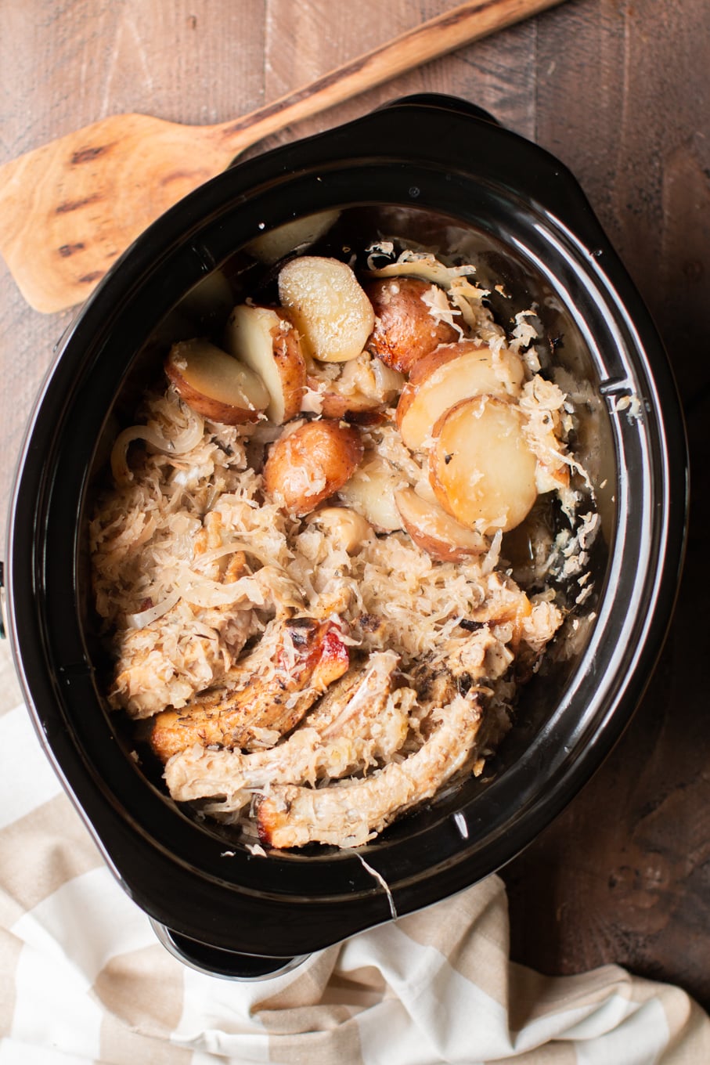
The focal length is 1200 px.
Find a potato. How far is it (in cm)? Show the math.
Location: (484, 464)
Edge pixels: (470, 398), (495, 530)
Apparent size = sqrt((495 - 470)^2 + (530 - 398)^2) = 134 px
Physical size ≈ 6.0 cm
Depth = focal length * physical size / apparent size = 1200 * 6.0 / 134 = 53.7 cm
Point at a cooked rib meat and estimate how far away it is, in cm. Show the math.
Location: (312, 745)
Edge pixels: (174, 798), (414, 695)
Apparent size = sqrt((414 - 174)^2 + (798 - 695)^2) = 261 px
Physical size ≈ 11.2 cm
Depth = focal length * physical size / apparent size = 1200 * 11.2 / 261 = 51.5 cm
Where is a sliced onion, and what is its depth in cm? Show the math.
Location: (154, 442)
Edge pixels: (111, 459), (203, 426)
Apparent size = sqrt((203 - 111)^2 + (459 - 426)^2) = 98 px
Physical size ≈ 4.4 cm
Depth = focal length * physical size / apparent size = 1200 * 4.4 / 98 = 53.9 cm
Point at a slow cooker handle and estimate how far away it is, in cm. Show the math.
Location: (222, 958)
Edge pixels: (159, 940), (290, 971)
Apparent size = sqrt((290 - 159)^2 + (971 - 940)^2) = 135 px
Physical size ≈ 5.7 cm
Depth = focal length * physical size / apparent size = 1200 * 5.7 / 135 = 50.7 cm
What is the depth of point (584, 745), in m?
0.506
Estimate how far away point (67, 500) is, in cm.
49.0
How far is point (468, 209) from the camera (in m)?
0.510
